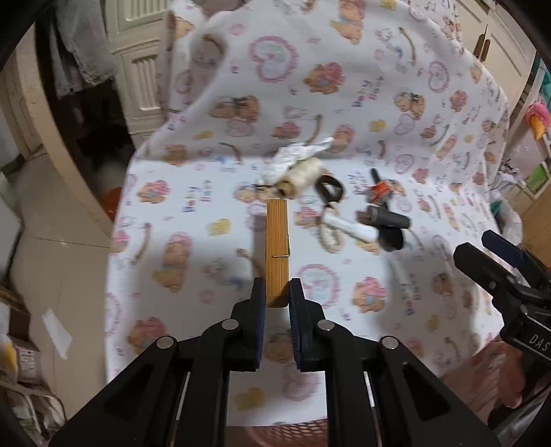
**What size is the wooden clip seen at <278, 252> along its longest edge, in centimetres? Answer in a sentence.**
Tip to tip, the wooden clip seen at <278, 252> measures about 7.0 cm.

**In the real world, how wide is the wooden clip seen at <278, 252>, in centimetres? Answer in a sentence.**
The true width of the wooden clip seen at <278, 252> is 1.5 cm.

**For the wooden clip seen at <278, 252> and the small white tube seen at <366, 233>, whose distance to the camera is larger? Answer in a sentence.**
Depth comparison of the wooden clip seen at <278, 252> and the small white tube seen at <366, 233>: the farther is the small white tube.

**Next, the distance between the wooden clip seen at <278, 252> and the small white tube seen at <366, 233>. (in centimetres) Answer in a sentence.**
Measured point to point, the wooden clip seen at <278, 252> and the small white tube seen at <366, 233> are 9.0 cm apart.

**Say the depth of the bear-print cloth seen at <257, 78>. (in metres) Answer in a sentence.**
The depth of the bear-print cloth seen at <257, 78> is 0.118 m.

